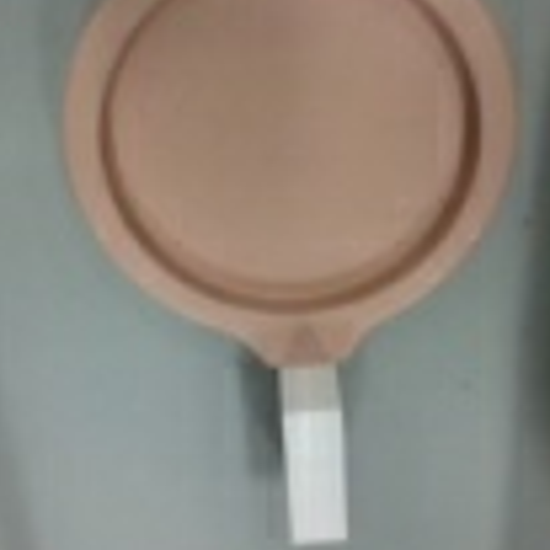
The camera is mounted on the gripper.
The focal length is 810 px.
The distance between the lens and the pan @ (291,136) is 10.0 in.
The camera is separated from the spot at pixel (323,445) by 10.2 in.
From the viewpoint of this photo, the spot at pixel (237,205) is 10.4 in away.
